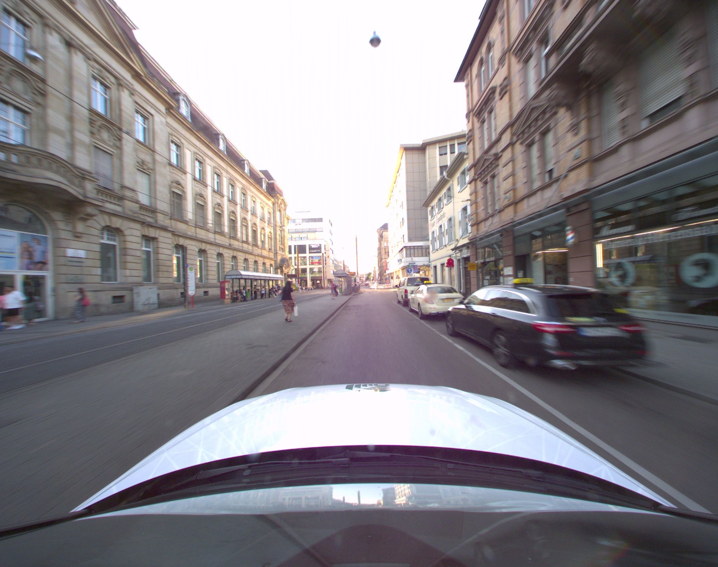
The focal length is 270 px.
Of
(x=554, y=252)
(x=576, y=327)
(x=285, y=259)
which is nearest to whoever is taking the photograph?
(x=576, y=327)

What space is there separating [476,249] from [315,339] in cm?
1334

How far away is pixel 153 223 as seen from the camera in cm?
2022

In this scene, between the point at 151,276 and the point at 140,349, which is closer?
the point at 140,349

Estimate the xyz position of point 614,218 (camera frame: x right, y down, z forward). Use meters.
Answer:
(7.65, -1.92, 8.20)

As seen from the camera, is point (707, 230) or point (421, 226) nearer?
point (707, 230)

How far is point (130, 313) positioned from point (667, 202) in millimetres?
25522

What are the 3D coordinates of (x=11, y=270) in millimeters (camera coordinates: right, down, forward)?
(-16224, -528, 12367)

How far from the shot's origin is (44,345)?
24.6ft

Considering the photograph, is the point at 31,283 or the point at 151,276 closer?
the point at 31,283

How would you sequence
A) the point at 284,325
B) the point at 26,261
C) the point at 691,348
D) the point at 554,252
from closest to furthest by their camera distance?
the point at 691,348
the point at 284,325
the point at 554,252
the point at 26,261

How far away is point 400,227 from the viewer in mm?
54325

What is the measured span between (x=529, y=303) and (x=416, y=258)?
40.7 metres

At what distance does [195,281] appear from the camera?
762 inches

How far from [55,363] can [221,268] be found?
28404 mm

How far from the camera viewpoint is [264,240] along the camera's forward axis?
45.2m

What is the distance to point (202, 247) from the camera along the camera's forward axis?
27.6 metres

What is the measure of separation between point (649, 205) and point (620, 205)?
4.38 feet

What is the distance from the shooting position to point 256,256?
41.2 metres

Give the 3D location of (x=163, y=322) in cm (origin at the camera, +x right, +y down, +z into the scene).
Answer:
(-877, 177, 1177)

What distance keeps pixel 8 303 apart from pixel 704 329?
71.9ft

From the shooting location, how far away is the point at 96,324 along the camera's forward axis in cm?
1146

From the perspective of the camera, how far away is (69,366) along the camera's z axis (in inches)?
207
